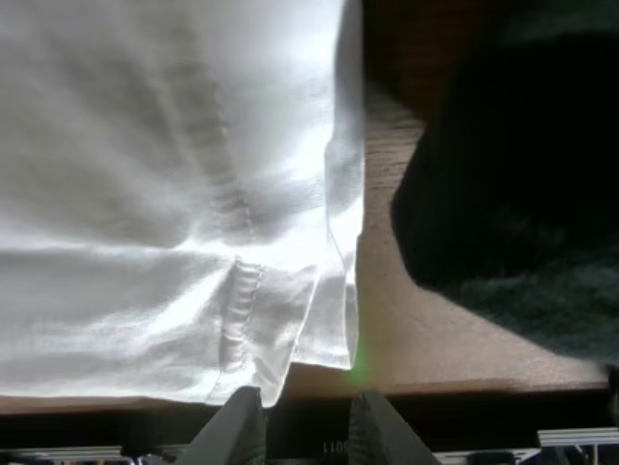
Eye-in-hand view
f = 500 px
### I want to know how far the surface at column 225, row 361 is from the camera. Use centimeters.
Roughly 15.5 cm.

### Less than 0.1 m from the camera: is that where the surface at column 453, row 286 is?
Yes.

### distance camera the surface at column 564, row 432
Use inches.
It's roughly 11.0 in from the lens.

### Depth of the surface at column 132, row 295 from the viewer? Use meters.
Looks like 0.132 m.

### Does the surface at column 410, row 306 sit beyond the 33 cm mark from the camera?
No.

